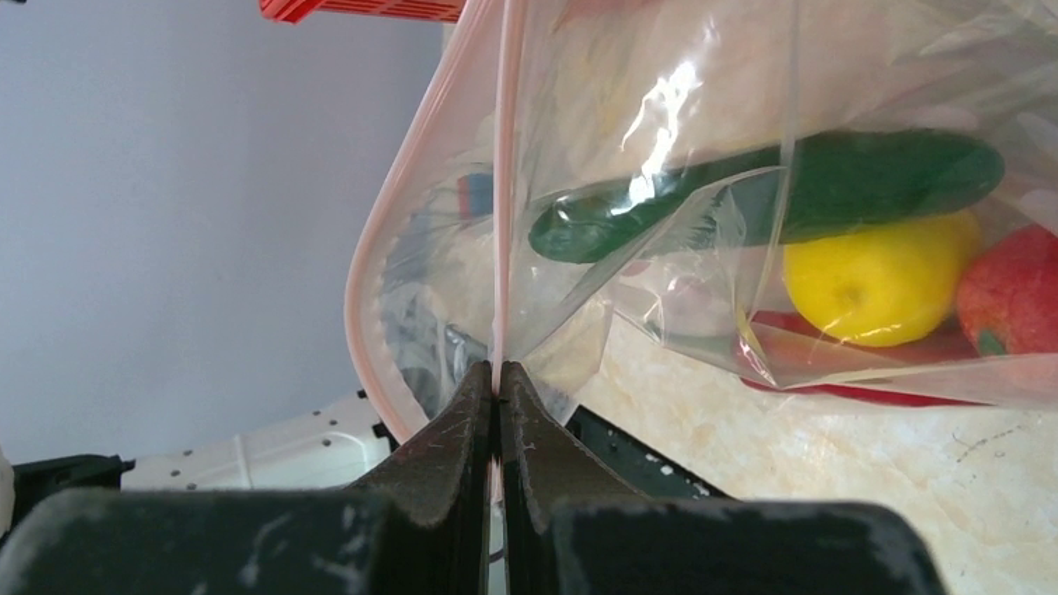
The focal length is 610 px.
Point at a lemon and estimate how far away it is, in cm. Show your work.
Location: (870, 279)
Edges: (877, 227), (898, 344)
Span in pixels = √((898 − 877)² + (344 − 227)²) = 119 px
Actual span ≈ 4.8 cm
Depth = focal length × actual span / span in pixels = 610 × 4.8 / 119 = 24.6 cm
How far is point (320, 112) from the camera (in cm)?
73.7
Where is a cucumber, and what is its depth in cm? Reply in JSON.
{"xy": [875, 178], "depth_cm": 22.2}
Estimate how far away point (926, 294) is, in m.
0.233
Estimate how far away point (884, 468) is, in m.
0.315
